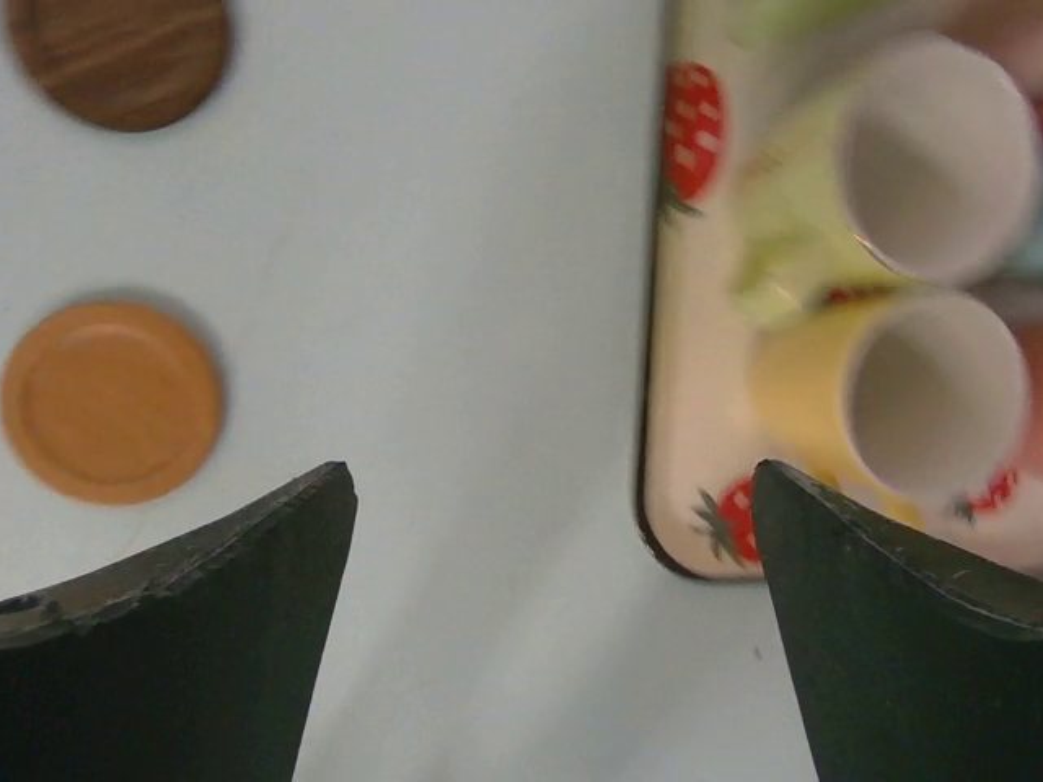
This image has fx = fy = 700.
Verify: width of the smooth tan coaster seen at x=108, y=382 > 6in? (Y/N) N
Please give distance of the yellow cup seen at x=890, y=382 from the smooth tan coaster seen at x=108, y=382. Somewhere around 13.9in.
